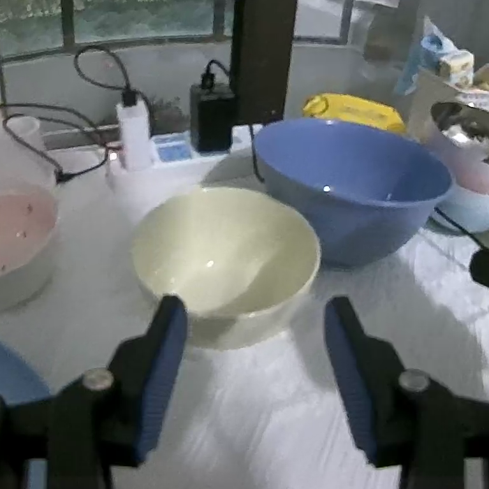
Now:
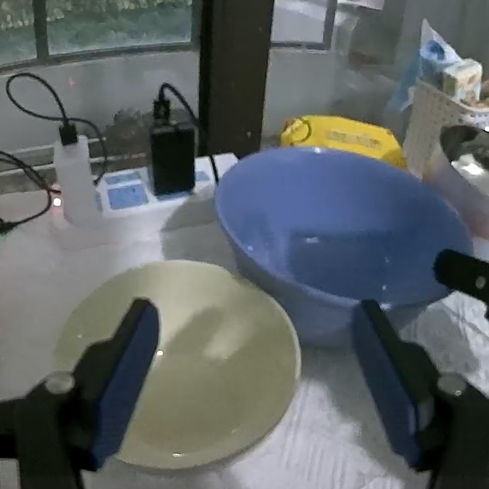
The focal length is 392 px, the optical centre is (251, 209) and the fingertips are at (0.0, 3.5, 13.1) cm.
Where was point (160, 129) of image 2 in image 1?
[207, 96]
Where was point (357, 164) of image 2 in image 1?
[367, 133]
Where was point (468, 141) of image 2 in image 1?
[455, 114]
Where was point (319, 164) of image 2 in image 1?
[335, 132]
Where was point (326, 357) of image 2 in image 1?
[339, 272]
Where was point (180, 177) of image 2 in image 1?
[220, 138]
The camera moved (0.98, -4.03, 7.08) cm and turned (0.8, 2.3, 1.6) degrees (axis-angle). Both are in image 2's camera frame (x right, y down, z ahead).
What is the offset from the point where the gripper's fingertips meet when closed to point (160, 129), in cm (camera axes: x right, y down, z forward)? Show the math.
Same point in image 1: (207, 96)
Lens distortion: small
With the camera's turn undone = (207, 96) rotated by (-0.8, -2.3, -1.6) degrees = (188, 103)
Parallax in x = 188 - 160 = 28 px
Pixels from centre = 188 - 251 = -63 px
Depth = (focal length * move right - pixels from centre * move ahead) / parallax = (392 * 0.98 - (-63) * 7.08) / 28 = (384.16 - (-446.04)) / 28 = 830.2 / 28 = 29.7 cm
Right of the camera ≈ -7.1 cm
Down from the camera ≈ -6.3 cm
Offset = (right, down, depth) - fingertips = (-7.1, -6.3, 29.7) - (0.0, 3.5, 13.1) = (-7.1, -9.8, 16.6) cm
Between the fingers? no
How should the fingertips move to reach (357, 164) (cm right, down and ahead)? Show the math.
Same point in image 1: (367, 133)
Lens distortion: too large to triangulate
Depth ≈ 29.6 cm
Right of the camera ≈ 8.3 cm
Down from the camera ≈ -3.5 cm
Offset = (right, down, depth) - fingertips = (8.3, -3.5, 29.6) - (0.0, 3.5, 13.1) = (8.3, -7.0, 16.5) cm
Between the fingers? no
